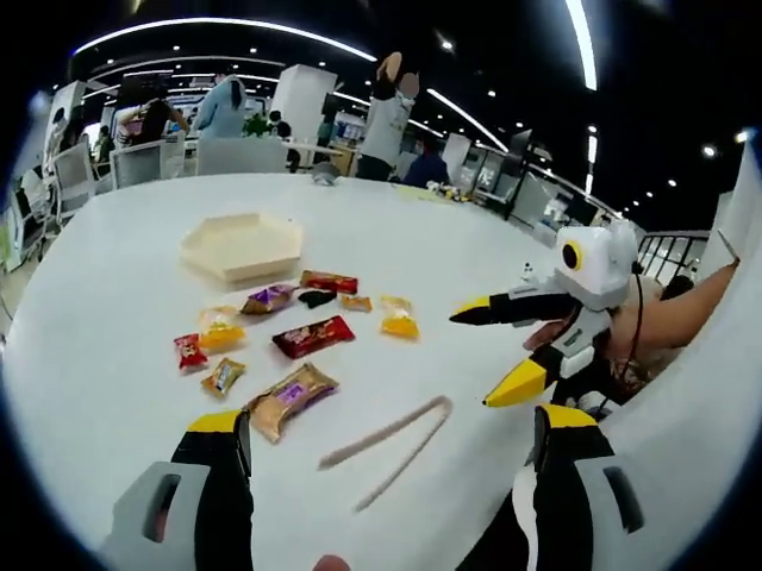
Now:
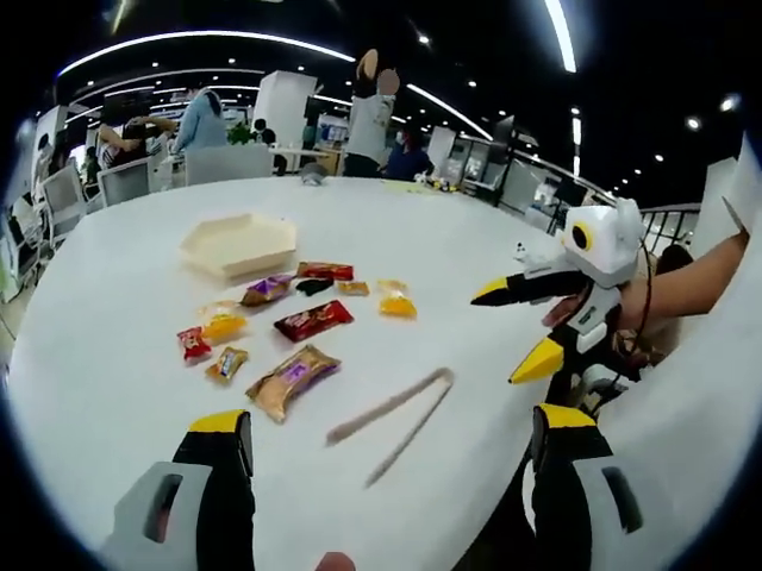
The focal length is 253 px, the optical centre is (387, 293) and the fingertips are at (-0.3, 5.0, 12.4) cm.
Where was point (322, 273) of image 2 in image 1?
[326, 284]
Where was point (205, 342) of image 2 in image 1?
[202, 351]
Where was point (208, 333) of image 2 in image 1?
[206, 342]
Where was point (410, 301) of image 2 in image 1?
[413, 321]
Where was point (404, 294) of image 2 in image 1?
[408, 313]
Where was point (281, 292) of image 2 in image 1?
[283, 302]
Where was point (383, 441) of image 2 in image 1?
[374, 471]
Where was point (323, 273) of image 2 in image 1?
[327, 284]
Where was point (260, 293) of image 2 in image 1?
[260, 303]
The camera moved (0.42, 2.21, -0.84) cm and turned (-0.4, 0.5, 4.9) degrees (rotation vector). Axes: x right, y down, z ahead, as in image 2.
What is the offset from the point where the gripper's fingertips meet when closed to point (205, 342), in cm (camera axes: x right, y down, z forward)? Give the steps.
In image 1: (202, 351)
Lens distortion: too large to triangulate
Depth by eye ≈ 20.2 cm
Right of the camera ≈ -18.3 cm
Down from the camera ≈ 4.8 cm
From the fingertips = (right, down, depth) - fingertips = (-18.3, 4.8, 20.2) - (-0.3, 5.0, 12.4) = (-18.0, -0.2, 7.8) cm
Between the fingers? no
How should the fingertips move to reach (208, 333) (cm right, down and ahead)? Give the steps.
In image 1: (206, 342)
Lens distortion: too large to triangulate
Depth by eye ≈ 20.4 cm
Right of the camera ≈ -17.8 cm
Down from the camera ≈ 4.0 cm
From the fingertips = (right, down, depth) - fingertips = (-17.8, 4.0, 20.4) - (-0.3, 5.0, 12.4) = (-17.5, -1.0, 8.0) cm
Between the fingers? no
